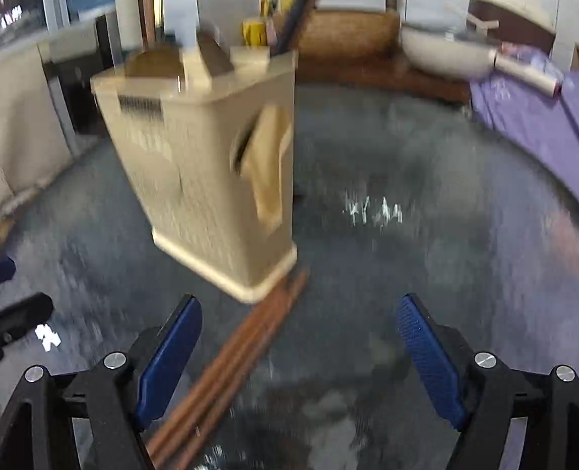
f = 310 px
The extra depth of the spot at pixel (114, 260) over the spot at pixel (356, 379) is 84 mm.
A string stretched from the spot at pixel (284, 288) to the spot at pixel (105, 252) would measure 184 mm.
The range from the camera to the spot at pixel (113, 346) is 197 mm.
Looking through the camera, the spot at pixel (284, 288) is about 228 mm away.
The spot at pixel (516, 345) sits 173 mm from the camera.
